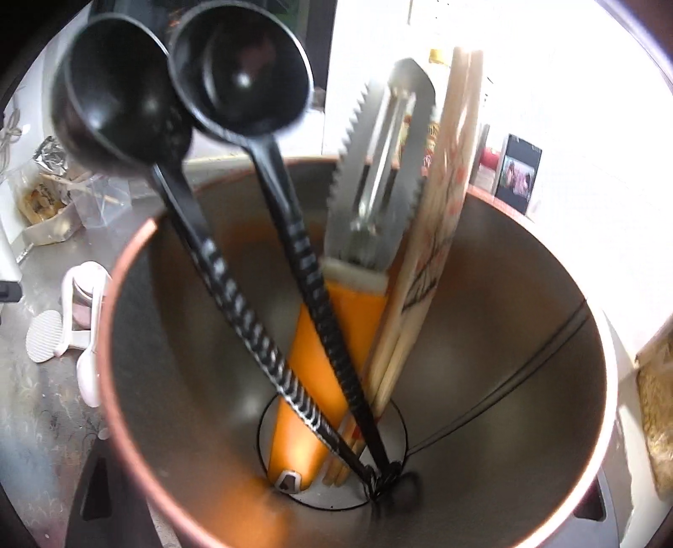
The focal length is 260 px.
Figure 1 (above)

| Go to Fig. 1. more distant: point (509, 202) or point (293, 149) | point (293, 149) |
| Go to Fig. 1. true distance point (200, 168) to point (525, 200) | 21 in |
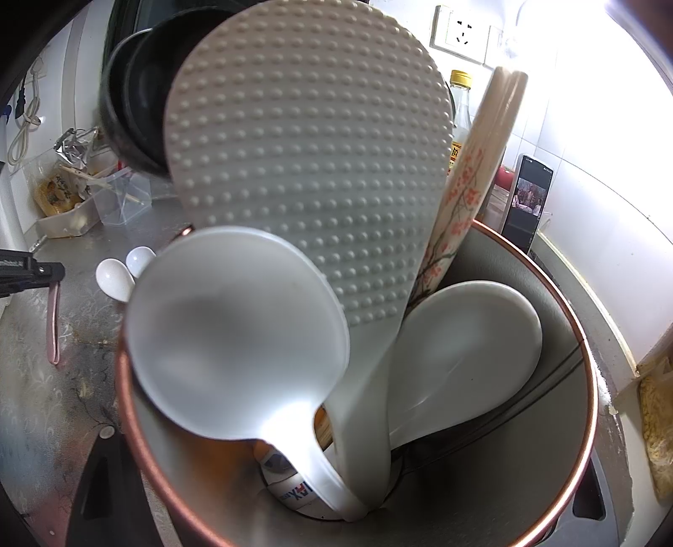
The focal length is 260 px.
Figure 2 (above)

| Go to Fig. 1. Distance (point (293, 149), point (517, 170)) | 14 in |
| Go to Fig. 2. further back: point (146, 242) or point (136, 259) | point (146, 242) |
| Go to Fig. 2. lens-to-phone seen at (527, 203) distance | 12 in |
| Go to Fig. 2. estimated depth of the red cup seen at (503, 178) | 13 in |
